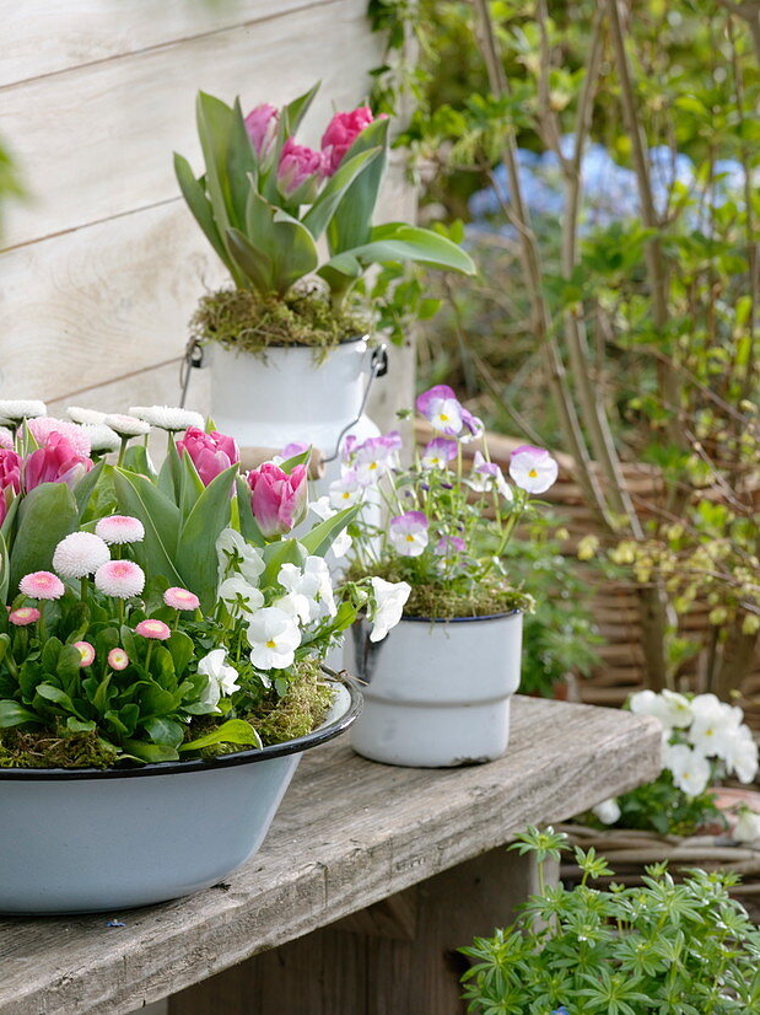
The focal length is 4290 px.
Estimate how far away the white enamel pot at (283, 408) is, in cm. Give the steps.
Opposite edges: (200, 360), (388, 360)
Real size ~ 17.0 cm
Size in pixels = 388 - 200 = 188 px
Depth = focal length * real size / size in pixels = 4290 * 17.0 / 188 = 387.9 cm
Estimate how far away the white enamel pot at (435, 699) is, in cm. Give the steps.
Opposite edges: (358, 671), (520, 671)
Real size ~ 14.4 cm
Size in pixels = 520 - 358 = 162 px
Depth = focal length * real size / size in pixels = 4290 * 14.4 / 162 = 381.3 cm
